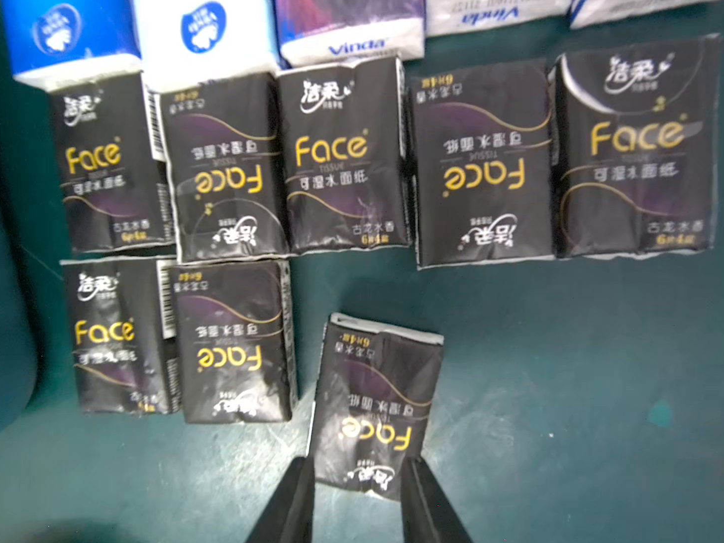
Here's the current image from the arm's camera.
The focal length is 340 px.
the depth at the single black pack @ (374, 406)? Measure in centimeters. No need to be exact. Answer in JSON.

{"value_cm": 13}

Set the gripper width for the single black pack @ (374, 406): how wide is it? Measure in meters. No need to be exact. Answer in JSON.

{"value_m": 0.04}

